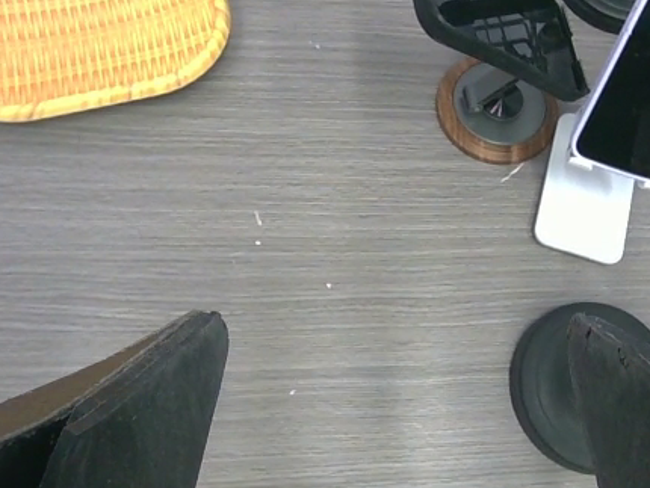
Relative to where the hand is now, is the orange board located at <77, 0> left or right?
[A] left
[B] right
A
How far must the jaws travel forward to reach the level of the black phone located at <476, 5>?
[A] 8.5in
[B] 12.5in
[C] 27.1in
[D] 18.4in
A
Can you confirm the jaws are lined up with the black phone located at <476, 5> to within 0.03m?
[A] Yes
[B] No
B
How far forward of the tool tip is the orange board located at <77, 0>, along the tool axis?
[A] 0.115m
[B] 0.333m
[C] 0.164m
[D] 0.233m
B
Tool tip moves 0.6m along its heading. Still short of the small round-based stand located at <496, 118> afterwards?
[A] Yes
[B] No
B
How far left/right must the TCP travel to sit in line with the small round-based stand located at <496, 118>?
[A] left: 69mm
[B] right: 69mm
B
